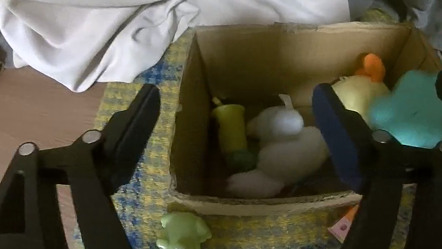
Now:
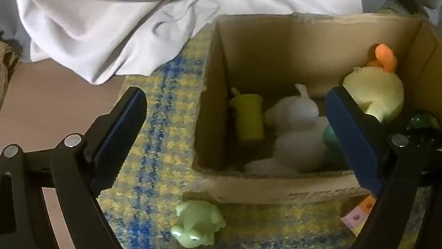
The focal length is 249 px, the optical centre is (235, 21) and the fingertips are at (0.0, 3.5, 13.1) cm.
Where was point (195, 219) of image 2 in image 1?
[180, 232]
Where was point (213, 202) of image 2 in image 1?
[197, 214]
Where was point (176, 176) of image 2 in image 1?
[159, 187]
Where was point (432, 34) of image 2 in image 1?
[422, 43]
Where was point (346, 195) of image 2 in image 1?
[333, 206]
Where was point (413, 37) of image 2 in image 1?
[402, 45]
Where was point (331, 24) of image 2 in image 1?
[315, 34]
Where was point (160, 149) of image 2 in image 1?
[143, 160]
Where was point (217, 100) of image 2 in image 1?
[195, 115]
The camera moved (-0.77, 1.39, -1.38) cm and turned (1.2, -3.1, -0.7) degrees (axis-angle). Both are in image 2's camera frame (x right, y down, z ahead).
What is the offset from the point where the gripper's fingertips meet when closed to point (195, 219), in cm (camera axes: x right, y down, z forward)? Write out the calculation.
Same point in image 1: (180, 232)
Lens distortion: too large to triangulate
Depth by eye ~ 18.6 cm
Right of the camera ~ -4.0 cm
Down from the camera ~ 19.5 cm
Offset = (right, down, depth) - fingertips = (-4.0, 19.5, 18.6) - (0.0, 3.5, 13.1) = (-4.0, 16.0, 5.5) cm
Is that point where the fingertips would close? no
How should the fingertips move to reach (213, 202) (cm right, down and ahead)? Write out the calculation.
Same point in image 1: (197, 214)
Lens distortion: too large to triangulate
Depth by eye ~ 22.4 cm
Right of the camera ~ -2.4 cm
Down from the camera ~ 20.2 cm
Offset = (right, down, depth) - fingertips = (-2.4, 20.2, 22.4) - (0.0, 3.5, 13.1) = (-2.4, 16.7, 9.3) cm
Is that point where the fingertips would close? no
